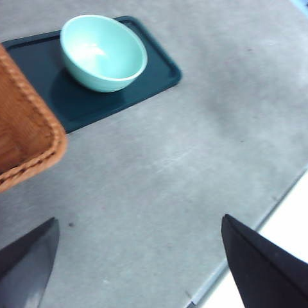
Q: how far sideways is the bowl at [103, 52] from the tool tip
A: 6.2 centimetres to the left
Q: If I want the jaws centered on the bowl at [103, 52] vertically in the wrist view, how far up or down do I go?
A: 6.0 centimetres up
